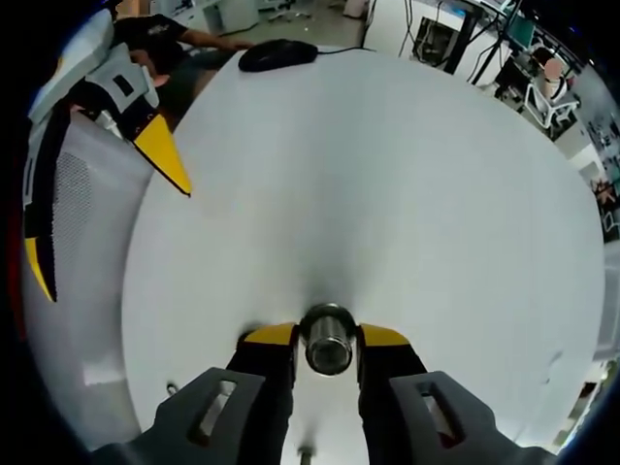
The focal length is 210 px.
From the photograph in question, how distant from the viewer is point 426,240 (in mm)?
144

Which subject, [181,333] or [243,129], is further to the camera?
[243,129]

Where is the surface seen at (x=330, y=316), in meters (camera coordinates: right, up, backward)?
(0.013, -0.053, -0.122)

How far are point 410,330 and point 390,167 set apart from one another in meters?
0.134

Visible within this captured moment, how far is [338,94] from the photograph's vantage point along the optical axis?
0.189 m

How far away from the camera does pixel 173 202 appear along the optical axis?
169 mm

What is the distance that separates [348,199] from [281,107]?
12.7cm

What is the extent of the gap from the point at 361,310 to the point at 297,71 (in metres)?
0.280

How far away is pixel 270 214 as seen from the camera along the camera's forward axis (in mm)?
157

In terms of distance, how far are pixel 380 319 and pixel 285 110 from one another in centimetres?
21.2

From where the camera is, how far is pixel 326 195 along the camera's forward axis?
0.158m

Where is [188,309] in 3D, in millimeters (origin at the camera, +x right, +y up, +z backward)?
(-102, -63, -142)

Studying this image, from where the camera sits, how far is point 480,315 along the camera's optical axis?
0.403ft

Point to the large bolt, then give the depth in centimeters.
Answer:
(328, 342), 7.7 centimeters

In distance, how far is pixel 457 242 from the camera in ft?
0.464

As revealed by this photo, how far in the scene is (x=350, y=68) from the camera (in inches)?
8.06

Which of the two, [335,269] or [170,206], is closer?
[335,269]
